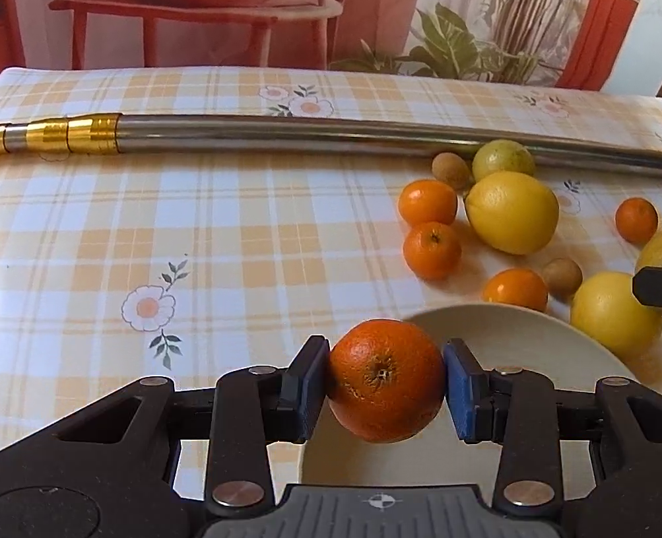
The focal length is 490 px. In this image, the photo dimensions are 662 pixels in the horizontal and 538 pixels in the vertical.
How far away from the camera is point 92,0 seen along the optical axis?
0.620 meters

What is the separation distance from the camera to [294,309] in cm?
27.8

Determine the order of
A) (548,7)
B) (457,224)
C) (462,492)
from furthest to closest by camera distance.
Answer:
(548,7), (457,224), (462,492)

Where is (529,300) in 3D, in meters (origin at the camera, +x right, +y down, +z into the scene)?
(0.114, 0.019, 0.270)

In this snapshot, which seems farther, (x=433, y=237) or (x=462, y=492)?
(x=433, y=237)

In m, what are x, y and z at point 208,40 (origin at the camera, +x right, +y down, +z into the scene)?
(-0.199, -0.350, 0.697)

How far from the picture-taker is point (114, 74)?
0.426 meters

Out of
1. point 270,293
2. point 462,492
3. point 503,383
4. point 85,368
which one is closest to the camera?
point 462,492

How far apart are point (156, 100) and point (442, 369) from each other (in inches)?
14.21

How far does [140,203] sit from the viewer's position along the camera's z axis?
31.4cm

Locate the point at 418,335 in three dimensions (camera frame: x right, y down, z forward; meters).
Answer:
(0.025, 0.019, 0.141)

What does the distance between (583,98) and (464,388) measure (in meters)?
0.541

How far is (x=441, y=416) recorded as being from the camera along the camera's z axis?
9.41 inches

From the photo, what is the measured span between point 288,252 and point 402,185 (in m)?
0.108

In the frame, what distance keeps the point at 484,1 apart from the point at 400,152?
0.478 metres

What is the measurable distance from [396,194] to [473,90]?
212 millimetres

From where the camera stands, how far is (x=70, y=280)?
267mm

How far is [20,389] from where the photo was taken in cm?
22.0

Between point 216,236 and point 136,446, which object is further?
point 216,236

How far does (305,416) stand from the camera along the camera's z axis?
0.350 ft

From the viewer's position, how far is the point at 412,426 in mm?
131

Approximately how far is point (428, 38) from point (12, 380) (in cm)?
73.3

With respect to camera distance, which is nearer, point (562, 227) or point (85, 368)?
point (85, 368)
